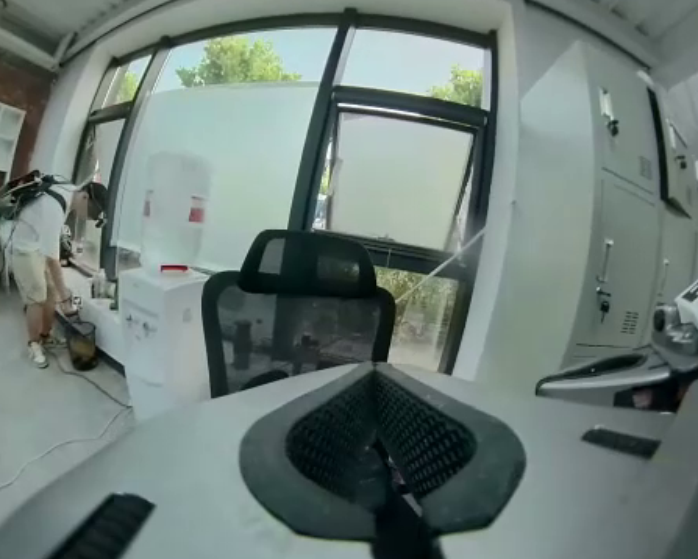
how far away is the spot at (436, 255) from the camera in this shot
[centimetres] around 110.0 cm
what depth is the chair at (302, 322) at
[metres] around 0.597 m
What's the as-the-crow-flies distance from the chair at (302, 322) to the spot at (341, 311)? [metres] around 0.108 m
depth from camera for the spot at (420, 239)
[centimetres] around 123.5 cm
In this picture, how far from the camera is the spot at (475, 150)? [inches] around 39.6 in
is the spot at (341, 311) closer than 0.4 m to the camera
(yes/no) no
